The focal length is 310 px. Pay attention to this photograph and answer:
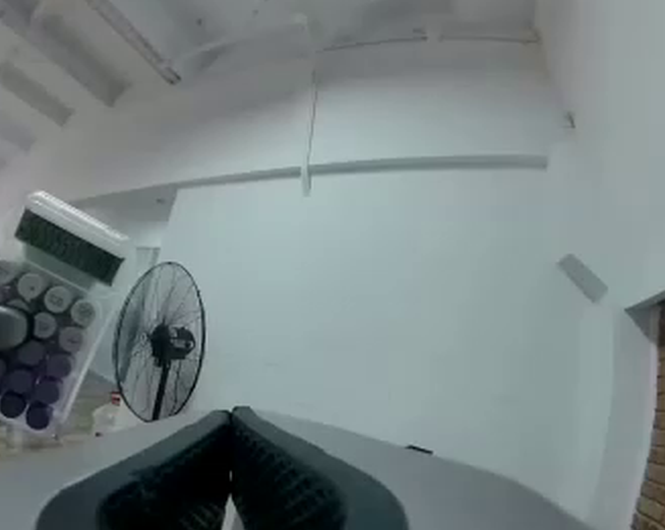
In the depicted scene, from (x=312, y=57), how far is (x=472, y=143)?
4.946ft

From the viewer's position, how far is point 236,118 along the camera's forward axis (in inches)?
91.76

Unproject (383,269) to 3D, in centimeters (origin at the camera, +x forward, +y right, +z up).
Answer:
(169.1, 27.0, -2.2)

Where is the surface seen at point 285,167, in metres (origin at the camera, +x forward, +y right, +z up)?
(2.005, -0.292, 0.657)

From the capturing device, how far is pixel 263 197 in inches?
81.19

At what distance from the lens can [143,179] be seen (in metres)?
2.434

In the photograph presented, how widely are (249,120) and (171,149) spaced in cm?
83.2

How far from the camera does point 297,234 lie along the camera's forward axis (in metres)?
1.891

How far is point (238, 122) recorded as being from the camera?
2299mm

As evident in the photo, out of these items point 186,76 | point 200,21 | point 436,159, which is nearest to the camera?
point 436,159

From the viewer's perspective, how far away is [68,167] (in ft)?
10.184

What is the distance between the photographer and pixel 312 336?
5.443 ft

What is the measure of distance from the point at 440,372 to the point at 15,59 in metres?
5.551

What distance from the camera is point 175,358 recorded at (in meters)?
1.582

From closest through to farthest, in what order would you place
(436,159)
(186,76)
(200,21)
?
(436,159) → (200,21) → (186,76)

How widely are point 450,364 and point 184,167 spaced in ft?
7.752

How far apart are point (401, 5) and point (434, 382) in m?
2.621

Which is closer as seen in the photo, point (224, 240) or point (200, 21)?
point (224, 240)

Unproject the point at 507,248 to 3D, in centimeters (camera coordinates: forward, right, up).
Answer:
(156.0, 88.4, 7.4)

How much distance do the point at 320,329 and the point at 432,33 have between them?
2243 mm

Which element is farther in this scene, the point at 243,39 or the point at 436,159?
the point at 243,39

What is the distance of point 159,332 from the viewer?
159.0cm

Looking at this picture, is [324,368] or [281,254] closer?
[324,368]
